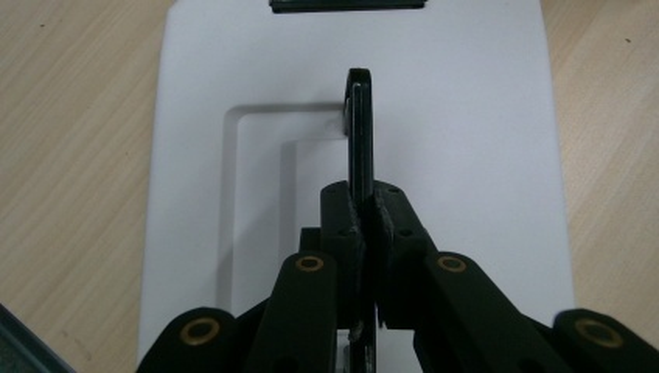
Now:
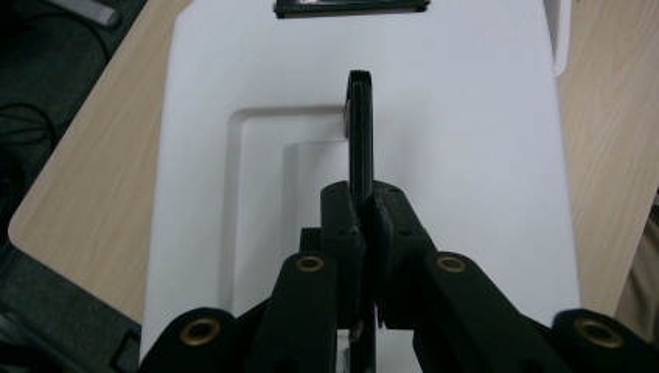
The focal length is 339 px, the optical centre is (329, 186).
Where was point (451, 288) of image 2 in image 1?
on the gripper
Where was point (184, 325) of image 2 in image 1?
on the gripper
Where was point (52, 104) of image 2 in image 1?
out of view
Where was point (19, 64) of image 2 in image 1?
out of view
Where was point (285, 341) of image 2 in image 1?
on the gripper
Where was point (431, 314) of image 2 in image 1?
on the gripper
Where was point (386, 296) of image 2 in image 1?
on the gripper
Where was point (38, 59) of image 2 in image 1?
out of view
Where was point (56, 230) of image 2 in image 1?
out of view
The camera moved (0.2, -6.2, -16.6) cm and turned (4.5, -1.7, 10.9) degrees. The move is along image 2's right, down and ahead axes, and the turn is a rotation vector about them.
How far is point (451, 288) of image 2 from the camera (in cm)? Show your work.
In image 1: it moves with the camera, so can't triangulate
Depth ≈ 6.4 cm
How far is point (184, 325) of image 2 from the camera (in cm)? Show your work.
In image 1: it moves with the camera, so can't triangulate
Depth ≈ 5.7 cm
